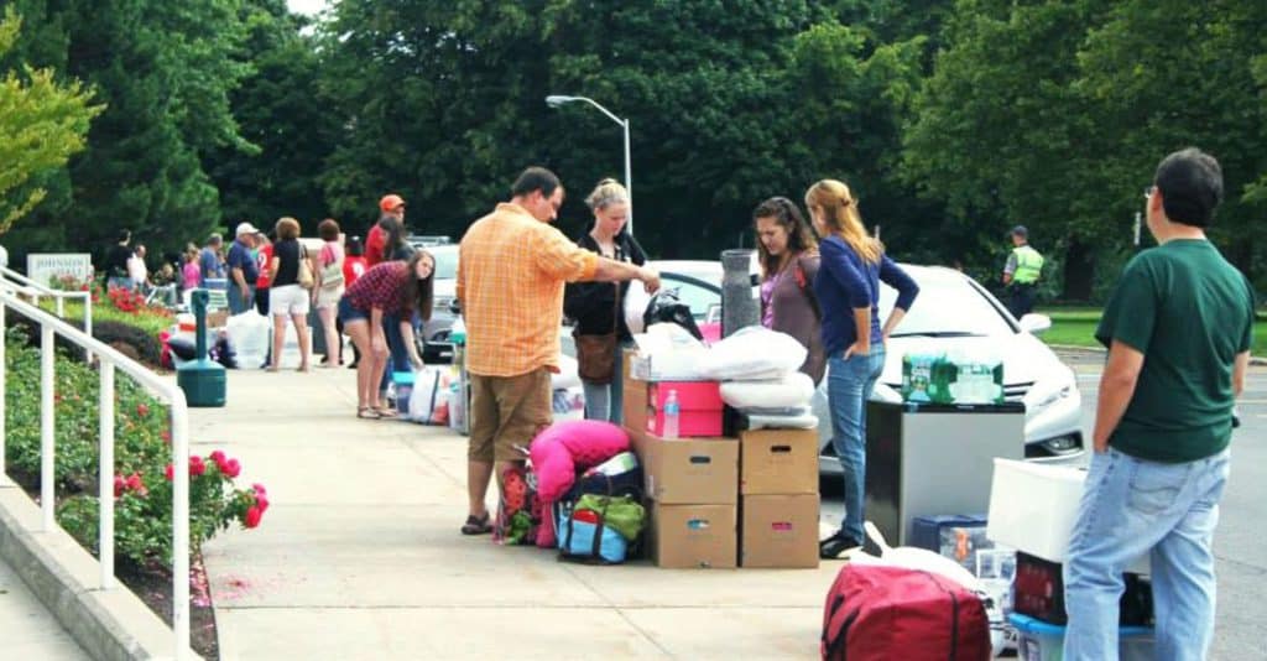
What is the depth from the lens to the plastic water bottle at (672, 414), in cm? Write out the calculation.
Opposite edges: (672, 389), (671, 439)
Physical size across the line of sight ≈ 23.1 cm
Size in the image = √((672 − 671)² + (439 − 389)²) = 50 px
Focal length ≈ 2030 px
Distance = focal length × physical size / size in the image = 2030 × 23.1 / 50 = 937.9 cm
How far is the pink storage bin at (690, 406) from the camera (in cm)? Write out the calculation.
Opposite edges: (649, 409), (724, 409)
Physical size across the line of sight ≈ 35.2 cm
Size in the image = 724 − 649 = 75 px
Distance = focal length × physical size / size in the image = 2030 × 35.2 / 75 = 952.7 cm
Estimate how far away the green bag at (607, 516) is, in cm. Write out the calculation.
Opposite edges: (578, 498), (644, 525)
Physical size across the line of sight ≈ 33.6 cm
Size in the image = √((644 − 578)² + (525 − 498)²) = 71 px
Distance = focal length × physical size / size in the image = 2030 × 33.6 / 71 = 960.7 cm
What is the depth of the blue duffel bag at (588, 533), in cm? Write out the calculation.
Opposite edges: (557, 543), (629, 543)
Physical size across the line of sight ≈ 33.5 cm
Size in the image = 629 − 557 = 72 px
Distance = focal length × physical size / size in the image = 2030 × 33.5 / 72 = 944.5 cm
